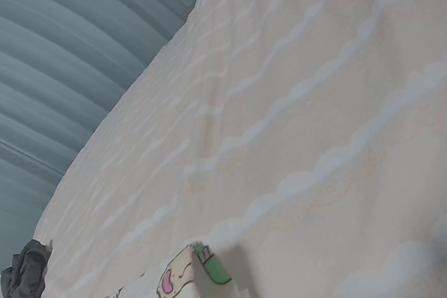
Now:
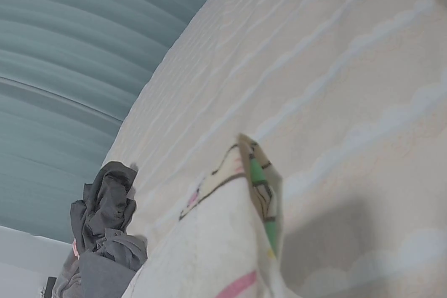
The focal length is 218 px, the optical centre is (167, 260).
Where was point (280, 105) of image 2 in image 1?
[92, 268]
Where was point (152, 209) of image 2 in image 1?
[50, 296]
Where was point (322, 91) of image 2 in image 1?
[103, 272]
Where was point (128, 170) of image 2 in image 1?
[44, 250]
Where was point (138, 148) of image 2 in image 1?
[56, 227]
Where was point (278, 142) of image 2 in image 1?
[84, 296]
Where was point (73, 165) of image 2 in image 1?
[16, 207]
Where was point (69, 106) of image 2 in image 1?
[15, 155]
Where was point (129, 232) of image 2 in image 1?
out of view
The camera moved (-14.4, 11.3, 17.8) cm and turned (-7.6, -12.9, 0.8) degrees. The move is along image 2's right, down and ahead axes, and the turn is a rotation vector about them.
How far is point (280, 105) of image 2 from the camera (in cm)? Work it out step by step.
In image 1: (92, 268)
Lens distortion: too large to triangulate
Estimated depth ~ 16.2 cm
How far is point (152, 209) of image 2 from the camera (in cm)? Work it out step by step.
In image 1: (50, 296)
Lens distortion: too large to triangulate
Estimated depth ~ 36.3 cm
